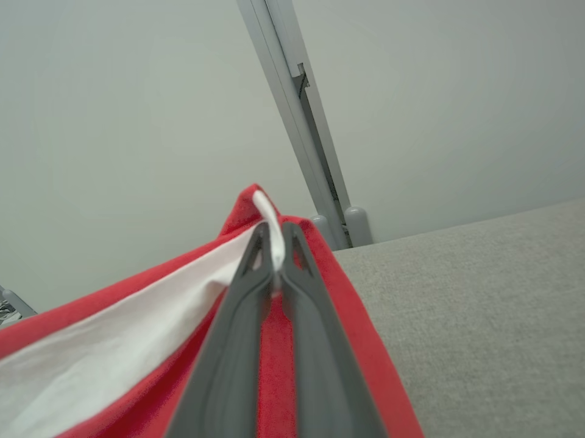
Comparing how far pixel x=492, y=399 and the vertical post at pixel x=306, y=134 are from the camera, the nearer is pixel x=492, y=399.
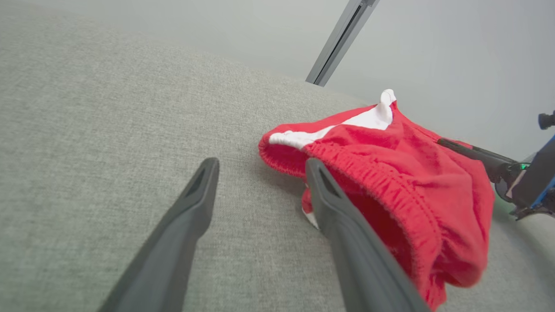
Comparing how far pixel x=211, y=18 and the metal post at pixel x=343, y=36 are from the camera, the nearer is pixel x=211, y=18.
